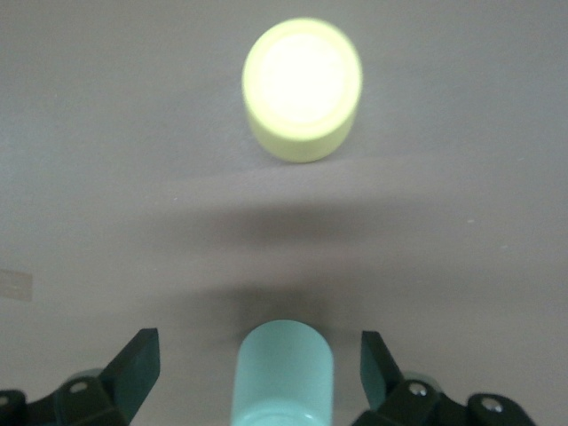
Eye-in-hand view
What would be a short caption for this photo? Two rounded cylinders on a grey surface
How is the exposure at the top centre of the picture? The top of the object there is overexposed and looks almost white.
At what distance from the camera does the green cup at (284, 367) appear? 0.214 m
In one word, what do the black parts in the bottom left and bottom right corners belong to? Gripper
